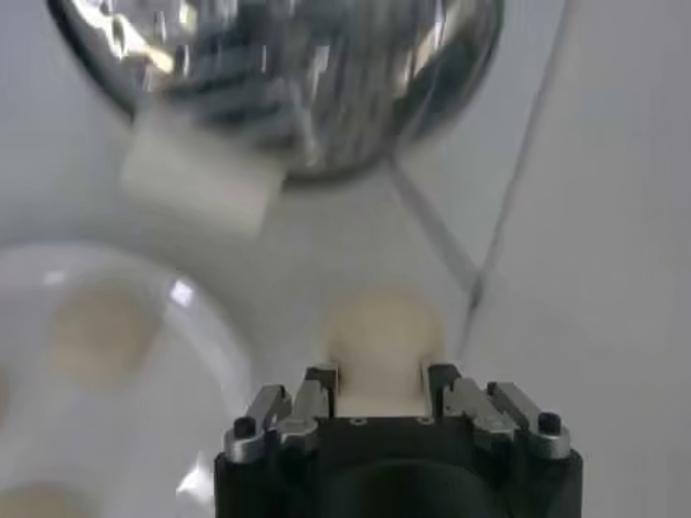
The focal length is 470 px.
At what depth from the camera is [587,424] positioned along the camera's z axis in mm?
634

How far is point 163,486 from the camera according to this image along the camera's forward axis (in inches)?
16.62

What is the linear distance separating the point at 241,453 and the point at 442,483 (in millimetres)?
60

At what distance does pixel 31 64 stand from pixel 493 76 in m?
0.507

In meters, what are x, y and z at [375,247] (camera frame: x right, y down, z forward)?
(0.034, -0.013, 0.524)

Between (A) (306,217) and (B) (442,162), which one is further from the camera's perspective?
(B) (442,162)

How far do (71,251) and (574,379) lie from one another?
62.2cm

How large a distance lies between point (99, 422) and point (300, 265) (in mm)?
232

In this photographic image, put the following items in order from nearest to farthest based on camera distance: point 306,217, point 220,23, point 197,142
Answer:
point 197,142 < point 220,23 < point 306,217

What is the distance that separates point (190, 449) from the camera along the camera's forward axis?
432 millimetres

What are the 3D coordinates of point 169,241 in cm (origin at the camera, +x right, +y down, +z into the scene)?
(-16.5, -1.6, 44.0)

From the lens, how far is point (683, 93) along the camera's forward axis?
72.9cm

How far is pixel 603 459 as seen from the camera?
2.109 ft

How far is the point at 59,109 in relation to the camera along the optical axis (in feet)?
1.353

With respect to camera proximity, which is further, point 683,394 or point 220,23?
point 683,394

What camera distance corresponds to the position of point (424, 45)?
0.329 m

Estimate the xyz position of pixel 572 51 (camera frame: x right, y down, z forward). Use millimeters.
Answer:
(322, -295, 650)

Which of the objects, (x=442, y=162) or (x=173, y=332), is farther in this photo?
(x=442, y=162)

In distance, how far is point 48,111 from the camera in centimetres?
40.9

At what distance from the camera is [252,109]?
1.057ft

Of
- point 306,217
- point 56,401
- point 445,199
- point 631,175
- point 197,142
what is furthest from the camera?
point 631,175

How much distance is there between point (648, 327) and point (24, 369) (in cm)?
79.3

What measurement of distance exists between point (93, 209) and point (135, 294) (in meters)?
0.085
